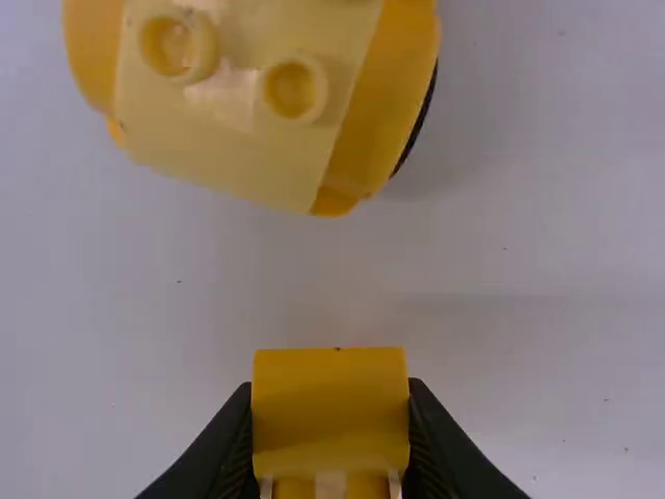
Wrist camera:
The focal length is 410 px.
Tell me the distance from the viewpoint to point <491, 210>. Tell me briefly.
It's about 10.4 centimetres away.
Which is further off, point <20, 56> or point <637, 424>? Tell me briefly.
Point <637, 424> is the farther one.
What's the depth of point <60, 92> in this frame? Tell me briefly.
Roughly 9.2 centimetres.
